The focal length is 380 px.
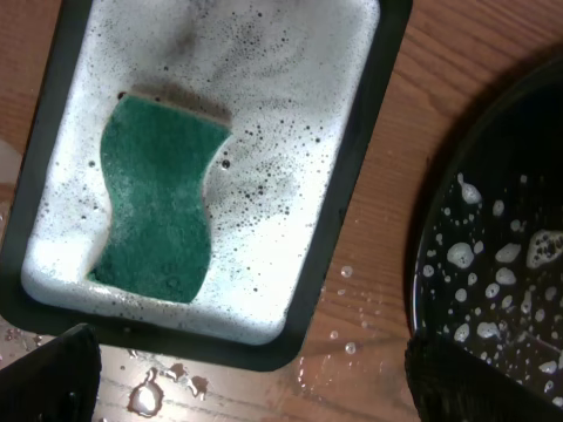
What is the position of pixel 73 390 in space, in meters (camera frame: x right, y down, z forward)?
(-0.045, 0.039, 0.079)

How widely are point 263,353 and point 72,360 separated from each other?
0.635 feet

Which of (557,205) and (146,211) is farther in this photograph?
(557,205)

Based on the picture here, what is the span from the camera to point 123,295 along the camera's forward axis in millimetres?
238

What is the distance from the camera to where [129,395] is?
10.36 inches

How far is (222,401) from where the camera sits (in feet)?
0.934

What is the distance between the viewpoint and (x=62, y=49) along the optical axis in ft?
0.669

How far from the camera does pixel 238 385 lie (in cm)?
28.6

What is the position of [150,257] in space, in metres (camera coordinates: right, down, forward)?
(-0.078, 0.028, 0.222)

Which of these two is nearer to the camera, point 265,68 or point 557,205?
point 265,68

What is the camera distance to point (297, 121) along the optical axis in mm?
259

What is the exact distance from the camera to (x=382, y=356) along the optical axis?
0.320 meters

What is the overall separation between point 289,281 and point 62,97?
0.186 m

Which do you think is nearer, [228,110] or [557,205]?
[228,110]

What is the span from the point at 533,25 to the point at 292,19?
0.201 meters

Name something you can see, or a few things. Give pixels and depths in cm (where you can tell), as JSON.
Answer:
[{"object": "sponge", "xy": [157, 205], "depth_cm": 22.0}, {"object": "tray", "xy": [357, 176]}]

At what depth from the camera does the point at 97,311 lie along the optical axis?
0.233 meters

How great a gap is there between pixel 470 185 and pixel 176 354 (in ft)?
0.827
